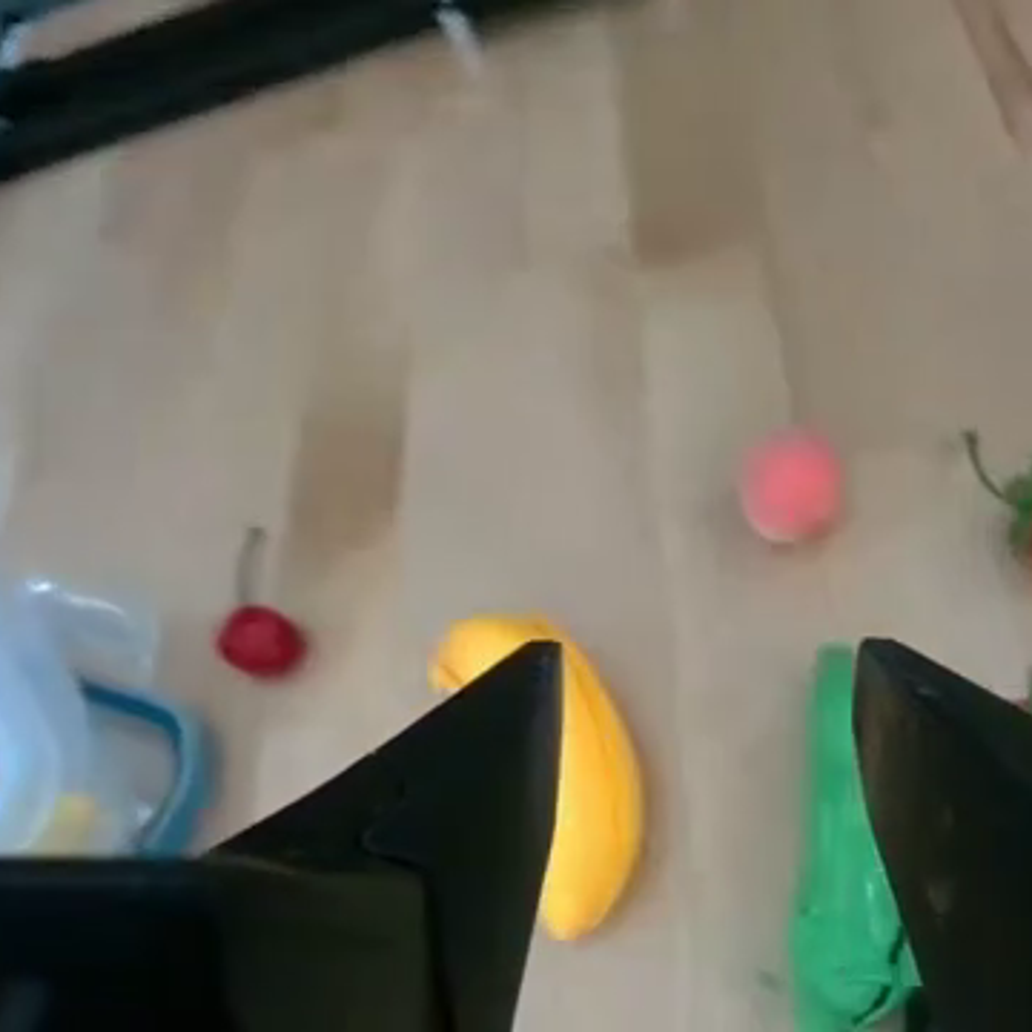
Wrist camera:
Q1. If this photo were rotated 180 degrees, would the green cucumber end up left of centre?
A1. Yes

Q2. Which side of the green cucumber do I nudge, right or left, so it ends up farther from the middle of the image?
A2. Left

Q3. To lose sight of the pink ball as quickly as possible by panning, which way should the camera go, right or left?
A3. Left

Q4. A crop window is centered on the cherry near (259, 643). To re-center it on the yellow banana, which way should it slide, left or right?
A4. Right

Q5. If I'm looking into the lens and want the cherry near (259, 643) moved next to the yellow banana, do I move it to my left or right?
A5. Left

